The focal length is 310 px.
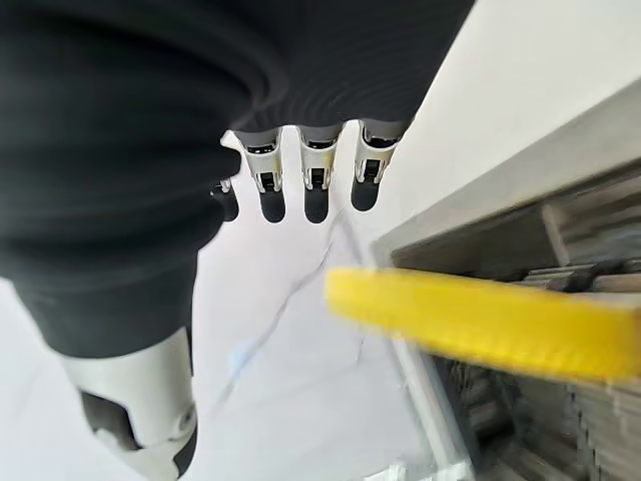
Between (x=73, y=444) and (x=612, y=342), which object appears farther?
(x=73, y=444)

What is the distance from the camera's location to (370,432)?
532 millimetres

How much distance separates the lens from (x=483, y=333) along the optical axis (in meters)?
0.086

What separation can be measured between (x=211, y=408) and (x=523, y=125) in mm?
558

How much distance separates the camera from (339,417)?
1.746ft

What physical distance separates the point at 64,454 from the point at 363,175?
26.00 inches

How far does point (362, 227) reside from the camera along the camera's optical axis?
1.711 ft

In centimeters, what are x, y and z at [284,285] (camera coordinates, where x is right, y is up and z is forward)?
(-3.4, -4.9, 52.7)

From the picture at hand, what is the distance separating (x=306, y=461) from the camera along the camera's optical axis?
0.535 meters

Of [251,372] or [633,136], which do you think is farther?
[251,372]

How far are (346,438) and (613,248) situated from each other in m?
0.494

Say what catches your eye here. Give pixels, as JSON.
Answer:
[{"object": "yellow plate", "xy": [480, 326]}]

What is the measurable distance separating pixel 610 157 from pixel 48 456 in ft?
2.503

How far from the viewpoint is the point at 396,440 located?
533mm

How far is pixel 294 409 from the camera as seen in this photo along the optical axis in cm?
53.3

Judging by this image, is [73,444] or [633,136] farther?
[73,444]

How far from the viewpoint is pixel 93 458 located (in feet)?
1.675

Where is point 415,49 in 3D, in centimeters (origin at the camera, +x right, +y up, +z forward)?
(2.4, 4.4, 6.9)
